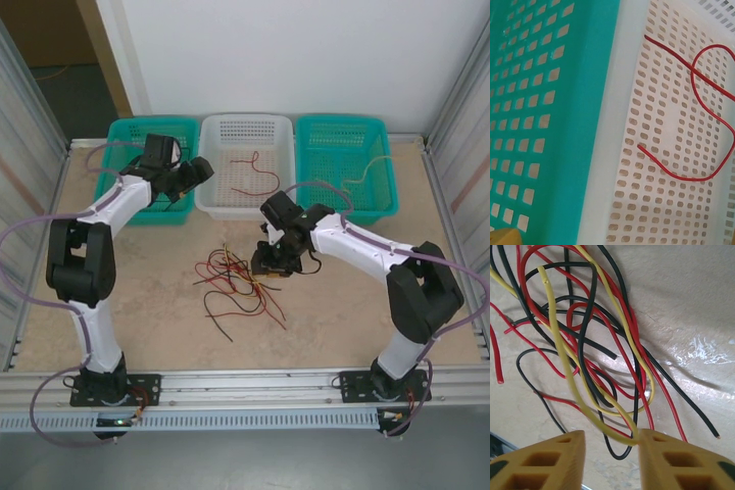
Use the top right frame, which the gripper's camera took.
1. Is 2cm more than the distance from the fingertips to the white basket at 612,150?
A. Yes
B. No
B
